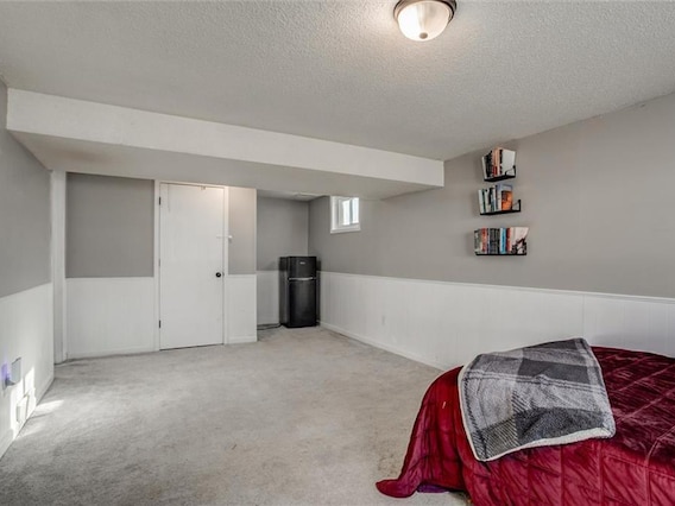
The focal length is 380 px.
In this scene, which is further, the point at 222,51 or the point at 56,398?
the point at 56,398

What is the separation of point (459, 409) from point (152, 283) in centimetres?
420

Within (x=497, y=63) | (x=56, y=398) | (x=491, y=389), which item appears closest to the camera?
(x=491, y=389)

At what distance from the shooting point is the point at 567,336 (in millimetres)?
2874

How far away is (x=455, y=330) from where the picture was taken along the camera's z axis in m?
3.84

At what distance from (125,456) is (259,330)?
380 centimetres

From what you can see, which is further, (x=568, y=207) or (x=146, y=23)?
(x=568, y=207)

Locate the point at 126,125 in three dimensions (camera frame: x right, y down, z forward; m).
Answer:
(-1.46, -0.89, 2.67)

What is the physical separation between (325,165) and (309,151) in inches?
7.2

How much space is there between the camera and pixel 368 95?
2.44 meters

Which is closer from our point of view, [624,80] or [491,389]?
[491,389]

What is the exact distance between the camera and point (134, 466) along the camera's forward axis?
215cm

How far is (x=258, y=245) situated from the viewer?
21.3ft

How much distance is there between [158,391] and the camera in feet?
11.0

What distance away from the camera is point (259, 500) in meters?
1.82

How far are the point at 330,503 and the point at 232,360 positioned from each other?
280 cm

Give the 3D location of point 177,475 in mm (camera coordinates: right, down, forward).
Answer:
(-855, 1196, 2047)

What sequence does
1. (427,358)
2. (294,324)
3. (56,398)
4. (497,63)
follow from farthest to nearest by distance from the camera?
(294,324)
(427,358)
(56,398)
(497,63)

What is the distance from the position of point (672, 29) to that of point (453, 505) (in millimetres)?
2439

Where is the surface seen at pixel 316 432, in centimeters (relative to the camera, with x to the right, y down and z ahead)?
(-14, 120, 252)

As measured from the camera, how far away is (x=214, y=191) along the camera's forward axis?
5104 mm

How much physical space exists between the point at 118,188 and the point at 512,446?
4.86 m

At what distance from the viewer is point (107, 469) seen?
83.3 inches
